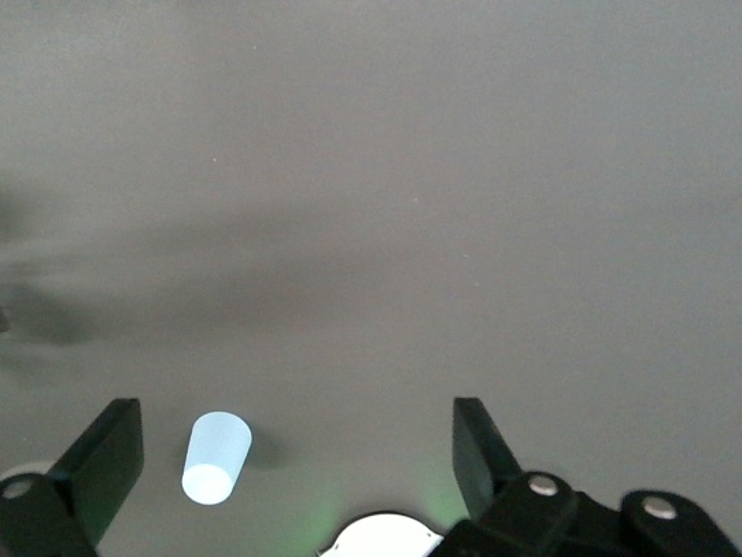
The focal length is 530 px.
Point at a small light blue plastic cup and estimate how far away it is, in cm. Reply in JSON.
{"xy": [218, 446], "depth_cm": 61.9}
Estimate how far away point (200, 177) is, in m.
0.566
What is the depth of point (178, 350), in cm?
63.6
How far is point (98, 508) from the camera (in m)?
0.124
